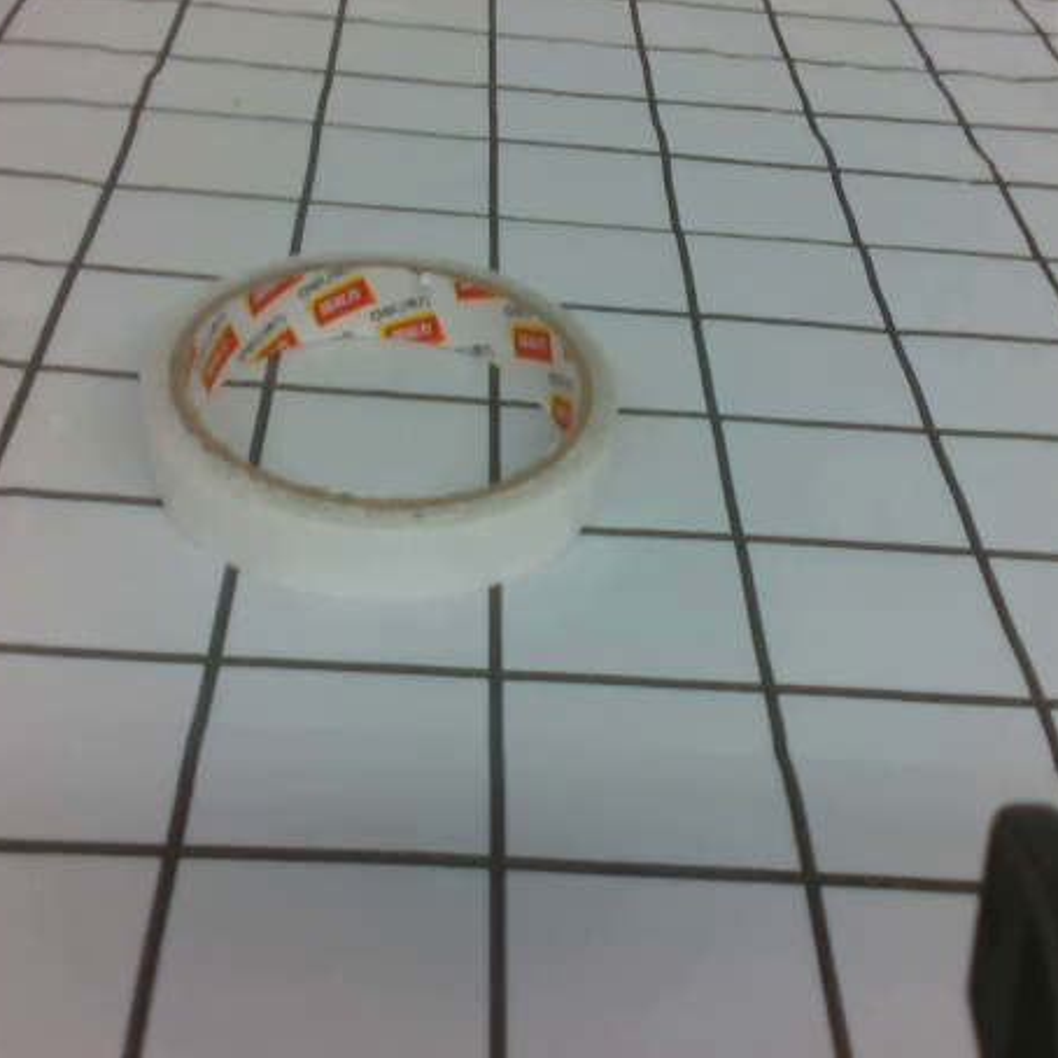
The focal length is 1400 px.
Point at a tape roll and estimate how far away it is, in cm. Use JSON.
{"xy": [304, 534], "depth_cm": 24.7}
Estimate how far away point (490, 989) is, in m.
0.199
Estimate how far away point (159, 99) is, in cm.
39.4
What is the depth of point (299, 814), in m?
0.217
